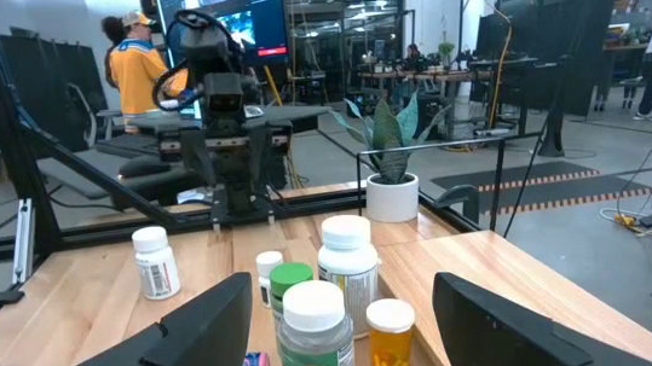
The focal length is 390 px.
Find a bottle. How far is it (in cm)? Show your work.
Location: (161, 285)
Endpoints: (148, 227), (164, 299)
Size in pixels = sqrt((164 - 148)^2 + (299 - 227)^2) = 74 px
Real size ≈ 10.2 cm
Distance from the camera = focal length * real size / size in pixels = 390 * 10.2 / 74 = 53.8 cm
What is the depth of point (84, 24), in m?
4.23
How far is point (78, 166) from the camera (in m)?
0.68
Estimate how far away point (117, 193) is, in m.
0.72
